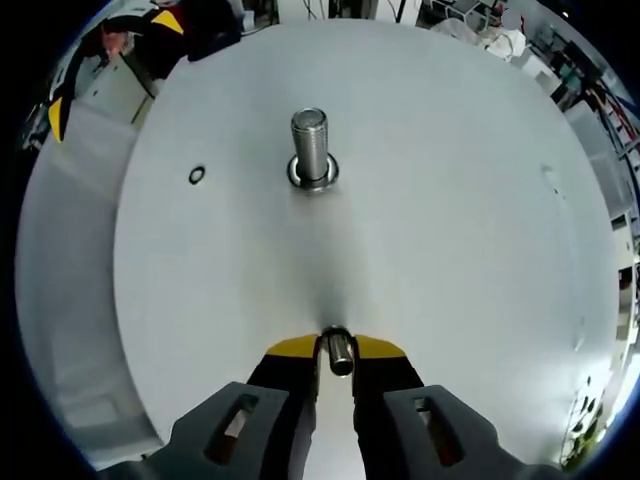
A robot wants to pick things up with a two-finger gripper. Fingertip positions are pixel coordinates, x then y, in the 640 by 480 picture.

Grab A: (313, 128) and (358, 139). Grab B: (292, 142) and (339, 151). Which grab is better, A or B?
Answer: B

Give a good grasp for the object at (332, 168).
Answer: [[279, 156], [343, 149]]

